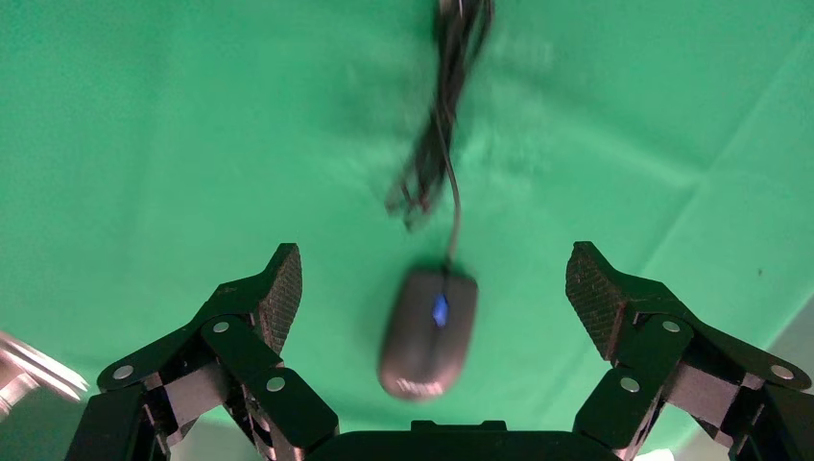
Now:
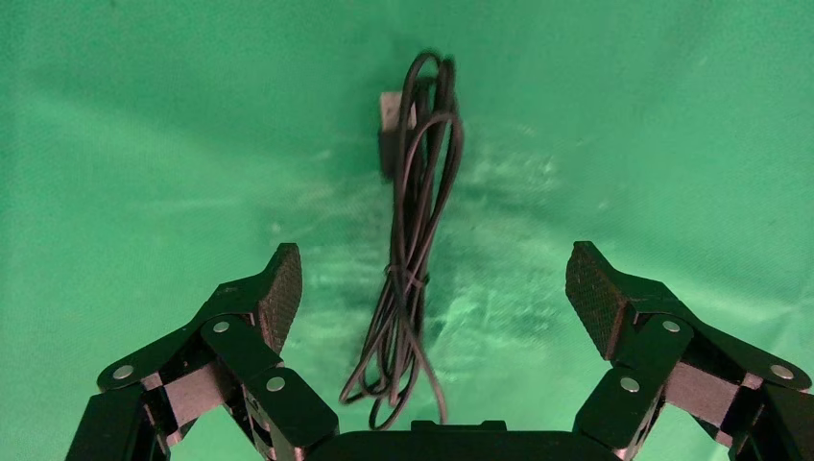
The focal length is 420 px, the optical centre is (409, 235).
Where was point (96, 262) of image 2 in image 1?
[240, 157]
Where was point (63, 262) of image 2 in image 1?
[219, 155]
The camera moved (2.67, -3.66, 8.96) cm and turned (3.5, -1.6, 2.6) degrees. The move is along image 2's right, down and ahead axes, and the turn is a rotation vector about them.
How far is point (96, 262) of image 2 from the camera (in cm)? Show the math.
In image 1: (240, 157)
Lens distortion: small
With the camera's turn undone = (240, 157) rotated by (-3.5, 1.6, -2.6) degrees = (252, 191)
Shift in x = 252 - 96 = 156 px
Pixels from centre = 252 - 409 = -157 px
Depth = (focal length · move right - pixels from centre · move ahead) / shift = (420 · 2.67 - (-157) · 8.96) / 156 = (1121.4 - (-1406.72)) / 156 = 2528.12 / 156 = 16.2 cm
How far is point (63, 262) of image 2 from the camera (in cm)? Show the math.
In image 1: (219, 155)
Lens distortion: small
With the camera's turn undone = (219, 155) rotated by (-3.5, 1.6, -2.6) degrees = (232, 190)
Shift in x = 232 - 63 = 169 px
Pixels from centre = 232 - 409 = -177 px
Depth = (focal length · move right - pixels from centre · move ahead) / shift = (420 · 2.67 - (-177) · 8.96) / 169 = (1121.4 - (-1585.92)) / 169 = 2707.32 / 169 = 16.0 cm
